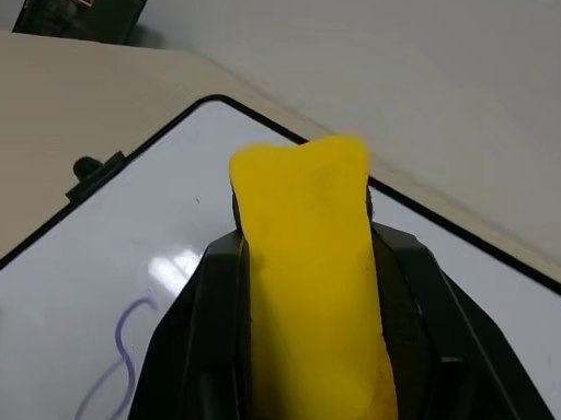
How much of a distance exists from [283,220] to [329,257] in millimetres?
13

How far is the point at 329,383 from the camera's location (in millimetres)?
82

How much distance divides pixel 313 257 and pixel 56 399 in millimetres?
126

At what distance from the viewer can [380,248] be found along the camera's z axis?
0.089m

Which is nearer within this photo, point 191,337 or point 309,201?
point 191,337

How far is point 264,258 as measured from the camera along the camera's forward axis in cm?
9.1

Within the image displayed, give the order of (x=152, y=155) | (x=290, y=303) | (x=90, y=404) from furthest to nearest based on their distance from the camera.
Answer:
1. (x=152, y=155)
2. (x=90, y=404)
3. (x=290, y=303)

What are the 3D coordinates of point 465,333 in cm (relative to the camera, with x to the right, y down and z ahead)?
(2.8, 1.9, 6.6)

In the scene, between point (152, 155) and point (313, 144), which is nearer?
point (313, 144)

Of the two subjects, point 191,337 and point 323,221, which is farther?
point 323,221

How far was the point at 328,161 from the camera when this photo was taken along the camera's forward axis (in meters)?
0.105

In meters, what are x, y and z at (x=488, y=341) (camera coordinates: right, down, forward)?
(0.031, 0.020, 0.066)

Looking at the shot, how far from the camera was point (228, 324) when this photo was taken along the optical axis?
0.065 meters

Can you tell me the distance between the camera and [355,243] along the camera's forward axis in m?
0.092

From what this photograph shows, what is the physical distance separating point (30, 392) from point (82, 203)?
80 mm

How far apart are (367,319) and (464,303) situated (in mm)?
20

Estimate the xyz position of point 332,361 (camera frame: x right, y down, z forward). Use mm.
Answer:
(10, 29, 83)

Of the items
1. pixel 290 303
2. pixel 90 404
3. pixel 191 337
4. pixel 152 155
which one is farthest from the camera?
pixel 152 155

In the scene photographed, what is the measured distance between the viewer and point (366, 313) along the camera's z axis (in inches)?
3.37

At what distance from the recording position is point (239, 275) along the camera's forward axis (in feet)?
0.253

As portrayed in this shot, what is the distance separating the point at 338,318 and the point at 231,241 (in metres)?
0.027

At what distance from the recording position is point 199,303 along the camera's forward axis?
6.9 centimetres
